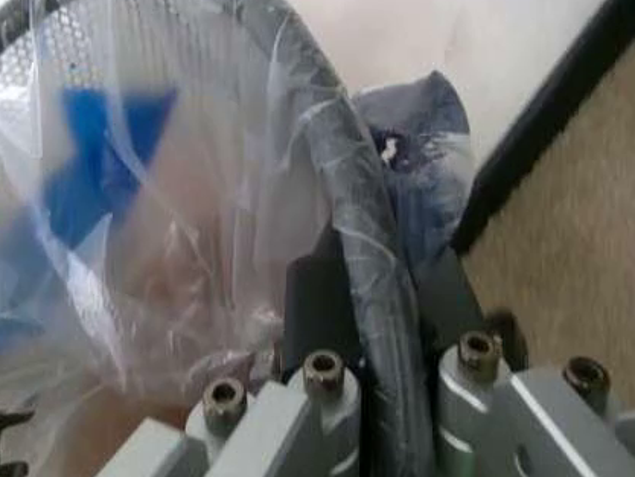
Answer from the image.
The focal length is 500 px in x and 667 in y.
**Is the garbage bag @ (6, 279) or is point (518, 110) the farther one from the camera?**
Point (518, 110).

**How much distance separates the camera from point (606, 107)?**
Approximately 0.480 m.

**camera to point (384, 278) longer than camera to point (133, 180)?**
No.

